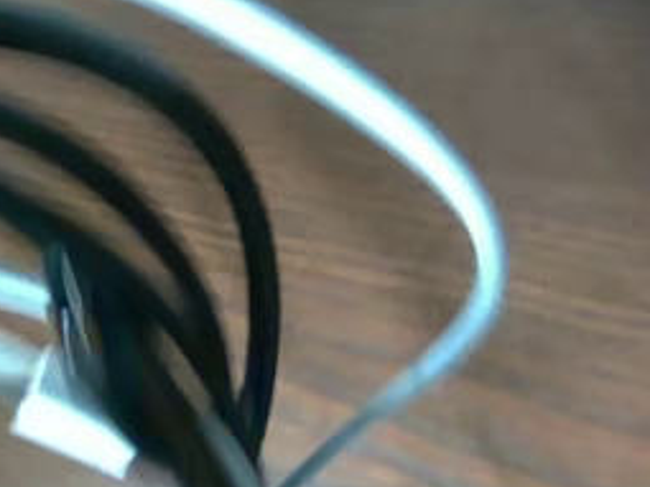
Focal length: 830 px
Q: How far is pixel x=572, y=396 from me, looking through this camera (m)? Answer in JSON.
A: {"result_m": 0.292}
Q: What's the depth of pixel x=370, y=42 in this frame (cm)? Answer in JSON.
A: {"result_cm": 33.9}
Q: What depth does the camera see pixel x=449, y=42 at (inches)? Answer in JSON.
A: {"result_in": 13.1}
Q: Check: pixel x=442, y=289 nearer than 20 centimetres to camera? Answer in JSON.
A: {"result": false}
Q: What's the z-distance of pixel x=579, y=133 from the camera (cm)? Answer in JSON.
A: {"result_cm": 31.4}
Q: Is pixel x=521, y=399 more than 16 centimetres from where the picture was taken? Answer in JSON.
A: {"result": true}
